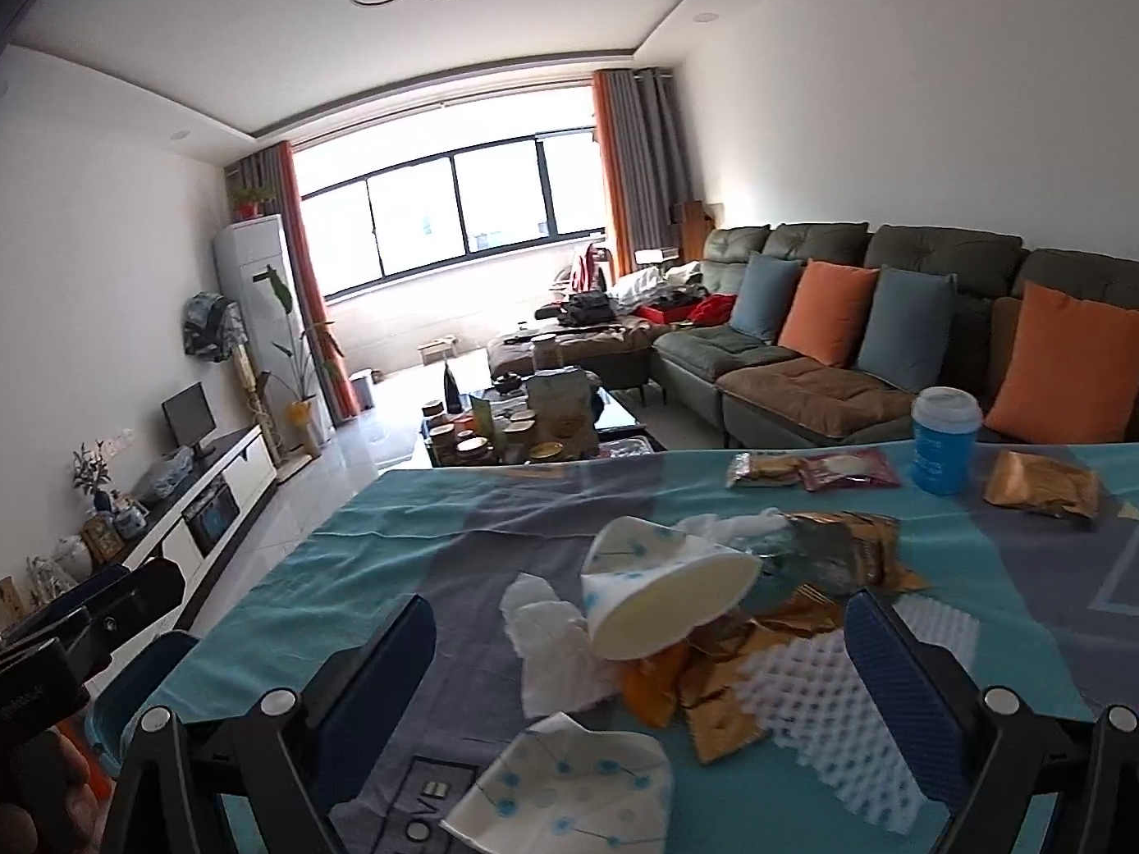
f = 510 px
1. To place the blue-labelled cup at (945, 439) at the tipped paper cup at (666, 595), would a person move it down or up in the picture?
Down
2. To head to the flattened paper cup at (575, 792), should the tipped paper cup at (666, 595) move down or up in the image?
Down
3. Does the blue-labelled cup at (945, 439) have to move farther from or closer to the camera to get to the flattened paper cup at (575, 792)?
Closer
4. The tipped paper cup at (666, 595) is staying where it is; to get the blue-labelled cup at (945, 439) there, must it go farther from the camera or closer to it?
Closer
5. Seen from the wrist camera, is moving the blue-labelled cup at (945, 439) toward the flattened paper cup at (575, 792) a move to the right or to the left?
Left
